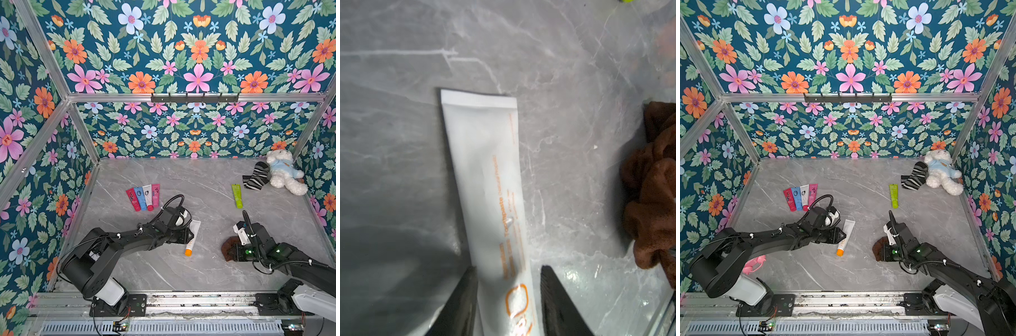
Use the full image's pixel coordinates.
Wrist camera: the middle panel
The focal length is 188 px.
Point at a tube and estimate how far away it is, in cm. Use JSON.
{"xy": [485, 174], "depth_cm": 11.5}
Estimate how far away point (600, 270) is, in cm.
18.5
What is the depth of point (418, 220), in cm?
9.9
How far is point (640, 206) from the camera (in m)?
0.188
